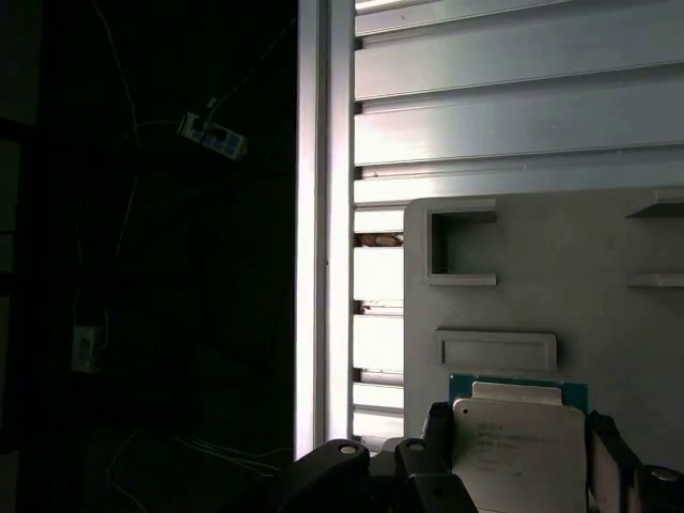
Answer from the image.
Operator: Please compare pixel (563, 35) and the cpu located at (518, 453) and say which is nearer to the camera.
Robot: the cpu located at (518, 453)
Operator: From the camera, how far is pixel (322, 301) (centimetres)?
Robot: 23.2 centimetres
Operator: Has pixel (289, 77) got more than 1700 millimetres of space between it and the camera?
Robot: no
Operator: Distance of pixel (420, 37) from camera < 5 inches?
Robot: no
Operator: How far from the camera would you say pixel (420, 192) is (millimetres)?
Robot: 220 millimetres
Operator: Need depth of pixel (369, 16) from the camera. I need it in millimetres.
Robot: 229 millimetres
